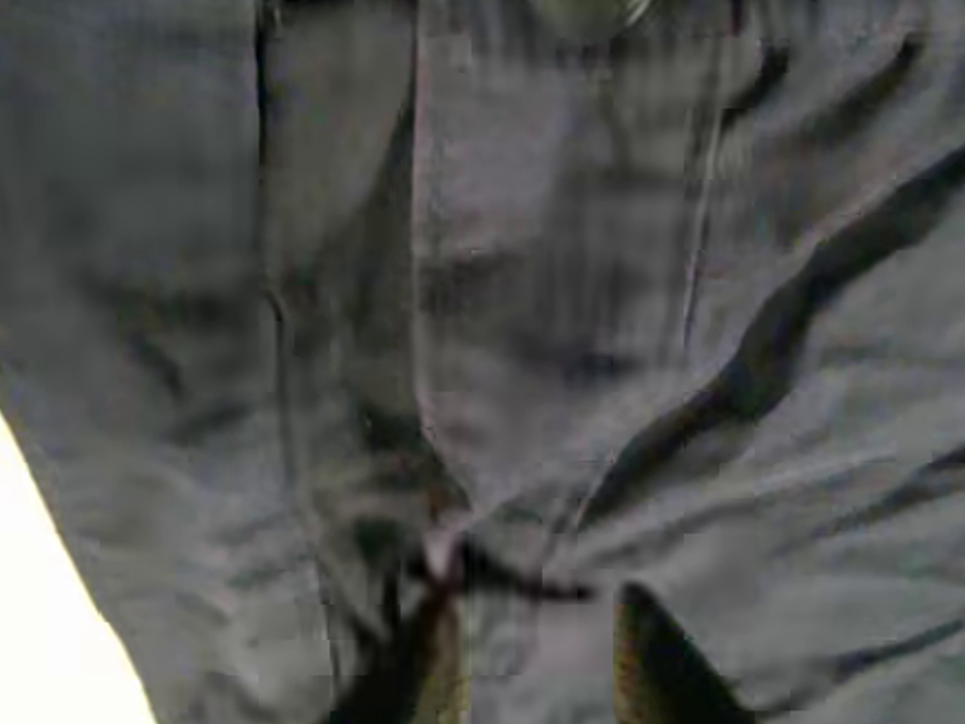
(1) Which horizontal and vertical shift centers the end effector on the cloth at (x=727, y=308)? [cm]
Solution: 3.3 cm to the right, 2.5 cm up
(2) Along the approach direction, how far must the gripper still advance to reach the cloth at (x=727, y=308)? [cm]
Solution: ~4.8 cm
